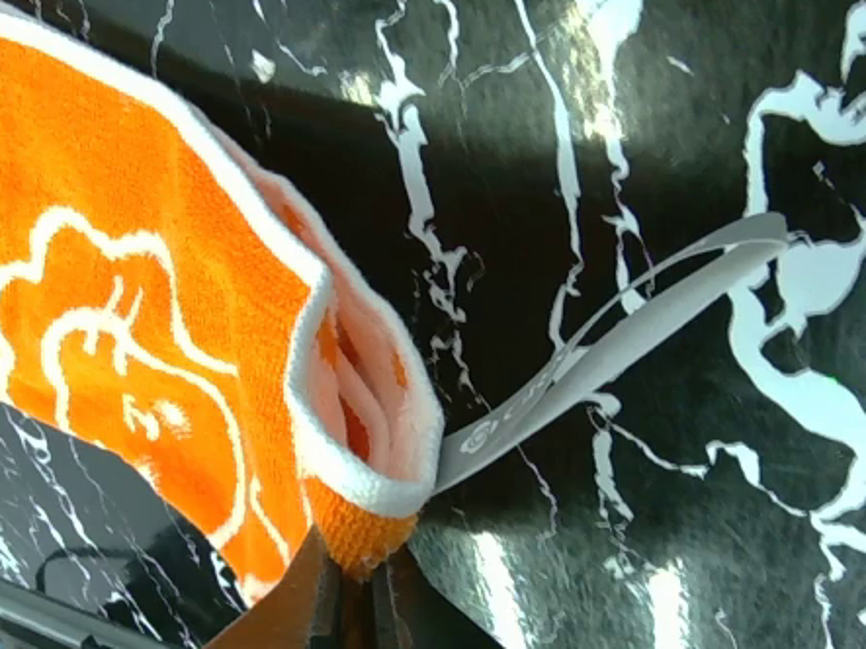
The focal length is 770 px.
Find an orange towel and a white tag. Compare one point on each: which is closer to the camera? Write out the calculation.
Orange towel: pixel (133, 286), depth: about 22.3 cm
White tag: pixel (751, 241), depth: about 13.7 cm
Compare the depths: 13.7 < 22.3
Answer: white tag
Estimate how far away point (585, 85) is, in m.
0.139
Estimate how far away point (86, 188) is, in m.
0.214
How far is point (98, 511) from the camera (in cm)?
37.0
